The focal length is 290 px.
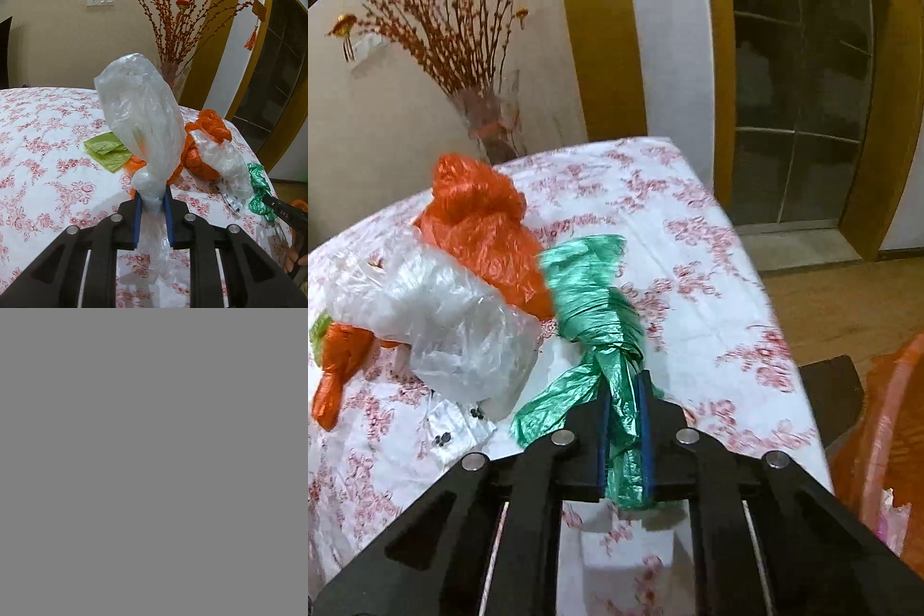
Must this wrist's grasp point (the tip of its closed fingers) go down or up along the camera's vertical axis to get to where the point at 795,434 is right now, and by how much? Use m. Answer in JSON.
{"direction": "down", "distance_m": 0.022}

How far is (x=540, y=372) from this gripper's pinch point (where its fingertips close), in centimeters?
5.0

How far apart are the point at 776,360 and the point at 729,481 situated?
0.317 feet

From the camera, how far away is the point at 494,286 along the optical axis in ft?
0.52

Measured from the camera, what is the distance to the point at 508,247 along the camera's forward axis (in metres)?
0.17

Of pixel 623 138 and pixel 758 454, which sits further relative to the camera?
pixel 623 138

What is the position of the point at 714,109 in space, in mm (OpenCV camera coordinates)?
(270, -556, 645)

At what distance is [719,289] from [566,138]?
729 mm

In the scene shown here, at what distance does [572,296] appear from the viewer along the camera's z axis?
5.49 inches

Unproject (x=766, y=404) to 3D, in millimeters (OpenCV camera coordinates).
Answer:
(71, 46, 120)

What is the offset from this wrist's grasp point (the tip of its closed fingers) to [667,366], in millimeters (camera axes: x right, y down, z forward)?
(20, -7, 13)

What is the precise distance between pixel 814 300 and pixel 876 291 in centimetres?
43.3

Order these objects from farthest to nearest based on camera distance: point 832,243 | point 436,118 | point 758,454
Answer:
point 832,243 > point 436,118 > point 758,454

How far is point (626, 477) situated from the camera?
9.5 centimetres

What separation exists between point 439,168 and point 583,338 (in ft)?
0.64

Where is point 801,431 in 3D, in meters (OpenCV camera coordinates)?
(0.086, 0.058, 0.107)

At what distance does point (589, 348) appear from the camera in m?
0.13

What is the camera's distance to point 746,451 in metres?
0.11

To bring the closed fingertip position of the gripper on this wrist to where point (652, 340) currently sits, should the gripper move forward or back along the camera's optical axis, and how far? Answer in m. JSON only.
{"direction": "forward", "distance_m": 0.024}

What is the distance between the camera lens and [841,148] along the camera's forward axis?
3.094 feet

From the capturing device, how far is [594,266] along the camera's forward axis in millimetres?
149

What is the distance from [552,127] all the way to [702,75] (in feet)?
1.42

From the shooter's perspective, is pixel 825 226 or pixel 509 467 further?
pixel 825 226

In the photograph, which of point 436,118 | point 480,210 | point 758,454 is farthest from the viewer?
point 436,118

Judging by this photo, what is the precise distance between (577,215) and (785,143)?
1.24 meters

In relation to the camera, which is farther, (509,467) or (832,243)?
(832,243)

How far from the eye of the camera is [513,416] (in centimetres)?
13.2
